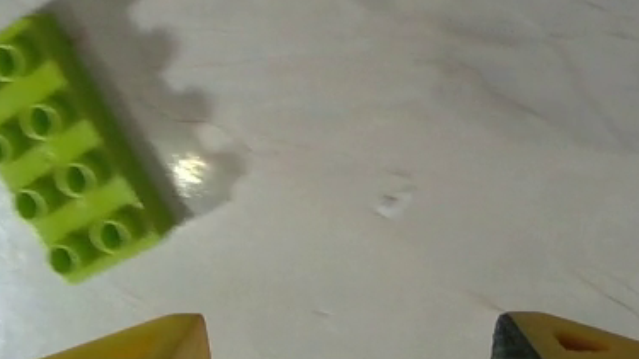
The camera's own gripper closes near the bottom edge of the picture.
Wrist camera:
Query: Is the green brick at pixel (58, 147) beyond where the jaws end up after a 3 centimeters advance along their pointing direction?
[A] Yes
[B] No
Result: A
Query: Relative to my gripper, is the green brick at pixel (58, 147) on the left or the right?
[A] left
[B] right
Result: A
